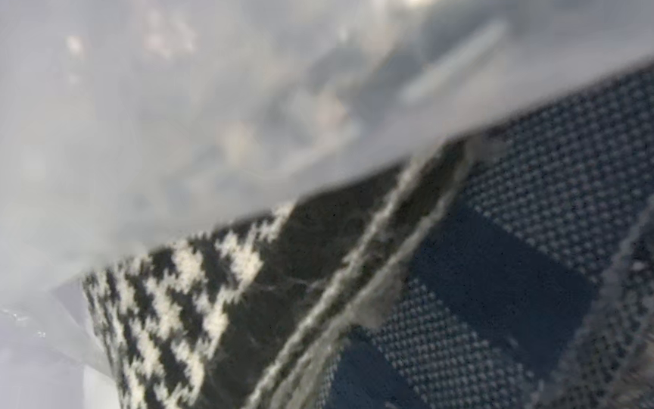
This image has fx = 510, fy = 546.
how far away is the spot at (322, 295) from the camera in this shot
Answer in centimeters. 11.8 centimeters
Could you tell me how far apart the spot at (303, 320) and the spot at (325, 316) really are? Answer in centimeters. 0.5 centimeters
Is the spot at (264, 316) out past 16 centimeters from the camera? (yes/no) no
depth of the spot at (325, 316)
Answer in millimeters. 121 millimeters
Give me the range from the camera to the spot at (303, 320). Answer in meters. 0.121 meters
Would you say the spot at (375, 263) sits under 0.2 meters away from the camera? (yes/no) yes
